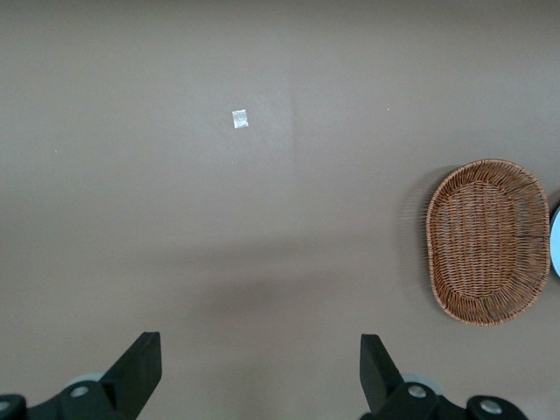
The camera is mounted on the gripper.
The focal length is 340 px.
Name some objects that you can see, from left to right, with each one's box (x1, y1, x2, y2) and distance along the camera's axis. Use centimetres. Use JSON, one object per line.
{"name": "small white sticker", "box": [232, 109, 248, 129], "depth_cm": 58.4}
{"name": "brown wicker basket", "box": [426, 159, 550, 326], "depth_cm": 63.0}

